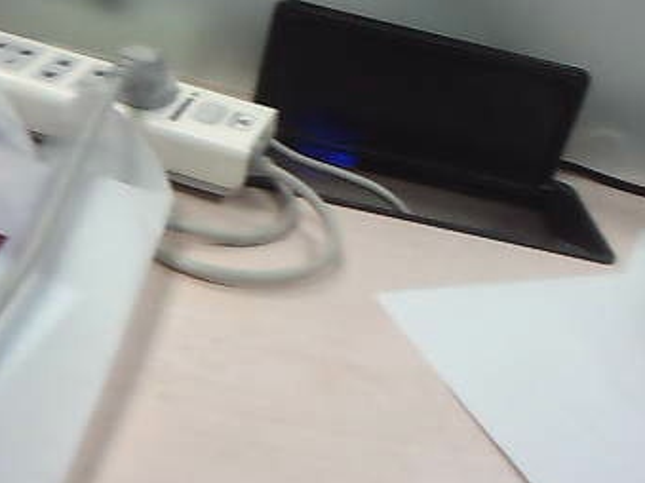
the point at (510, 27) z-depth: 61.4 cm
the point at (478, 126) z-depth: 60.8 cm
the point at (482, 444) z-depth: 37.0 cm
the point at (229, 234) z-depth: 45.0 cm
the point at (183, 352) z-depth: 37.0 cm
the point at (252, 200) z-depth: 49.5 cm
